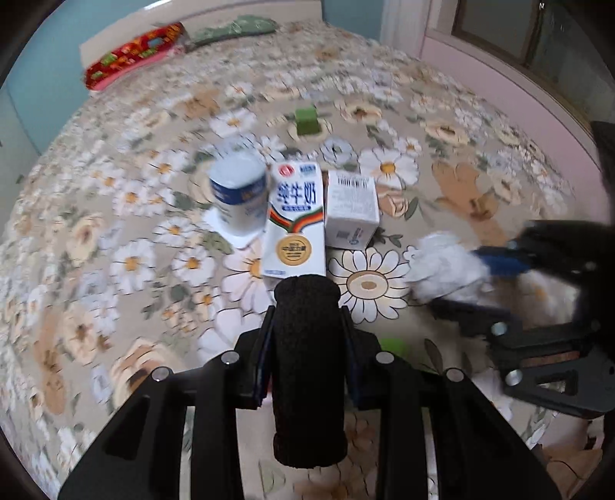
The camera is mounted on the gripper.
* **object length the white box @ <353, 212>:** 0.07m
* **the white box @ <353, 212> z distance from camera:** 0.18m
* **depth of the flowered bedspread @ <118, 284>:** 0.19m
